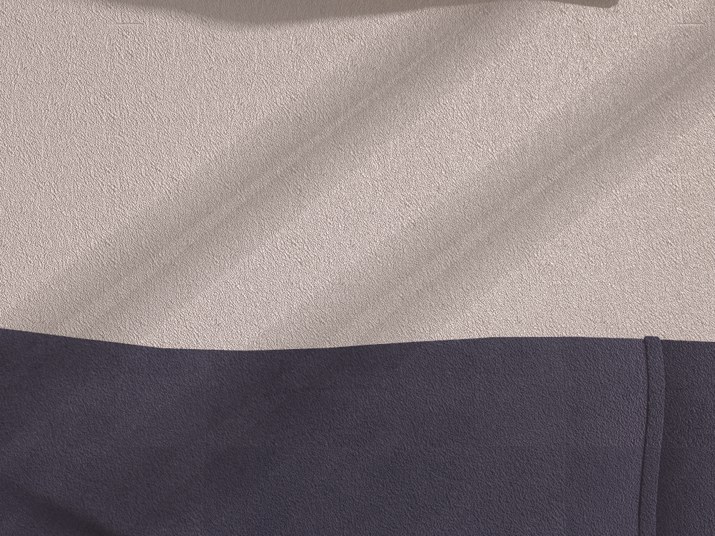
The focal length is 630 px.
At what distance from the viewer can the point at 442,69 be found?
2.96 feet

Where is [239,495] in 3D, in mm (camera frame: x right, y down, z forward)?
(-163, 313, 870)

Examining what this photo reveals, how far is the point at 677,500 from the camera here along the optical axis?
880 millimetres

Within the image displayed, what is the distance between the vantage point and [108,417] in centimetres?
88

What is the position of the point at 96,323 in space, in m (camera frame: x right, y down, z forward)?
(-0.37, 0.08, 0.90)

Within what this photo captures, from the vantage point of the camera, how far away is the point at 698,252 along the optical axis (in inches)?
35.5

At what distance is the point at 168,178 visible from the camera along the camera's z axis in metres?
0.90

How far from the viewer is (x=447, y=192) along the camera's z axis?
0.90 meters

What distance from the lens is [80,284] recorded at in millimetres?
901

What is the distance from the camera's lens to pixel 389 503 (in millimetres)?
874

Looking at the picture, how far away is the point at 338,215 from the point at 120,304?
336mm

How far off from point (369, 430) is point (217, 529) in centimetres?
25

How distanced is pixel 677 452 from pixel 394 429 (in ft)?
1.30

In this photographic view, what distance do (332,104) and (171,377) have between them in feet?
1.47

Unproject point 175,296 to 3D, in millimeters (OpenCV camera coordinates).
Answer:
(-260, 41, 900)

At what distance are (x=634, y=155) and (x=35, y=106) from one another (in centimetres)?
86

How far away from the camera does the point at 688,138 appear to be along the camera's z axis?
90 centimetres

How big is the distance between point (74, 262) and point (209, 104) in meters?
0.30
